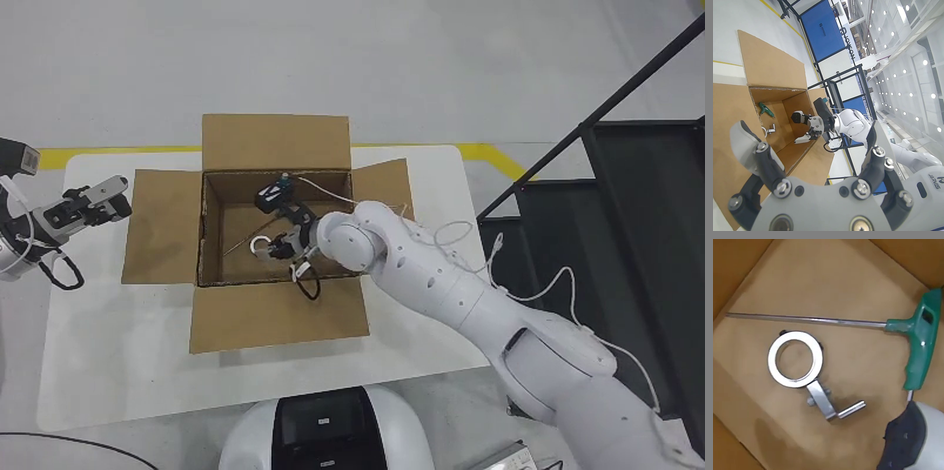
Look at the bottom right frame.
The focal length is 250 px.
the surface at 792,402 camera depth:
234 millimetres
the surface at 860,455 depth from viewpoint:
222 millimetres
the surface at 926,358 camera depth:
211 millimetres
Euclidean distance the surface at 862,456 to the surface at 882,413:
43 millimetres
